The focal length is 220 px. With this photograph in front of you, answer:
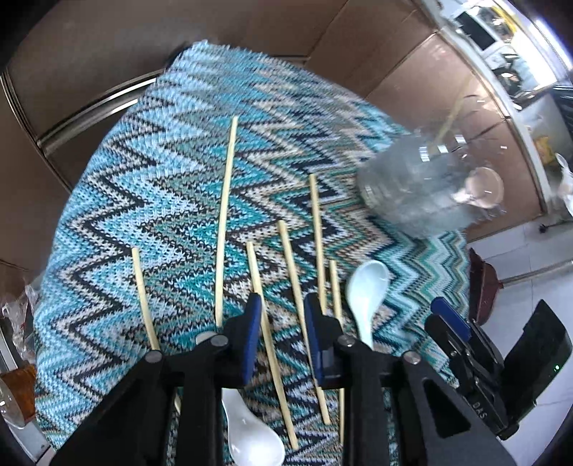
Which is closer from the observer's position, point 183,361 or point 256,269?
point 183,361

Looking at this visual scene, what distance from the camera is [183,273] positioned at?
147mm

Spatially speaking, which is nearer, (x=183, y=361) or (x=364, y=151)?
(x=183, y=361)

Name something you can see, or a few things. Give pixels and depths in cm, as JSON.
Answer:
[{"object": "zigzag-knit cloth", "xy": [150, 172], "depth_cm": 15.3}]

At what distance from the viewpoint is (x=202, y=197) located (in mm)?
166

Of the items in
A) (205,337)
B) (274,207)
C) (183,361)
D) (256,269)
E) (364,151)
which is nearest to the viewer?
(183,361)

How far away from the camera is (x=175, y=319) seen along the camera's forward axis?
0.446 ft

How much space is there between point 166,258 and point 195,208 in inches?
1.77

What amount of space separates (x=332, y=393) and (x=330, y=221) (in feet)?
0.54

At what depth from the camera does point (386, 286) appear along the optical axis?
0.19m

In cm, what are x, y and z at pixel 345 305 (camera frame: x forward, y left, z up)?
(19.1, -5.7, -5.9)

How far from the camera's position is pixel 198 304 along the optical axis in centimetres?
14.5

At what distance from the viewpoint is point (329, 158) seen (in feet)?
0.75

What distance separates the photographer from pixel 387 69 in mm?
641

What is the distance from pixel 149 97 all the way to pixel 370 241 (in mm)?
288

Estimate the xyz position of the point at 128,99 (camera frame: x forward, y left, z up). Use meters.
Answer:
(0.212, 0.229, 0.209)

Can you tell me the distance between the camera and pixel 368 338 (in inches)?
7.22

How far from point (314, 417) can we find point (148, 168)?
262 mm
